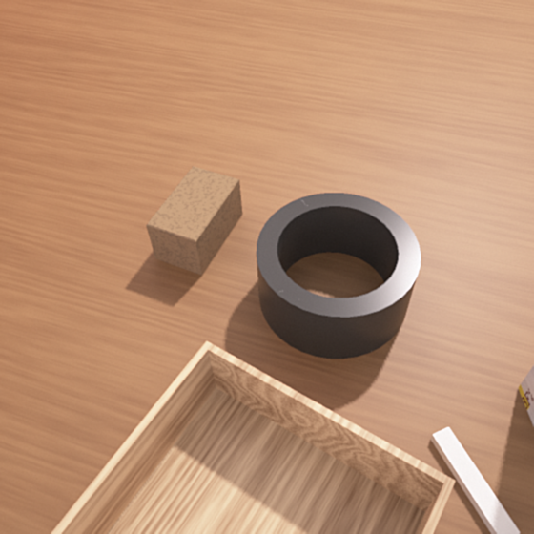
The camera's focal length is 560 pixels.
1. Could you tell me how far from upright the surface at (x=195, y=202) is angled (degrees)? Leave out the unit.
90
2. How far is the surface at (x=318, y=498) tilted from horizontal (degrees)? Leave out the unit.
0
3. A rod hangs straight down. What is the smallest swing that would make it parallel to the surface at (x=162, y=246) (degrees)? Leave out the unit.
0
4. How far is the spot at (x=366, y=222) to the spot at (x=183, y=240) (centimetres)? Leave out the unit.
12.4
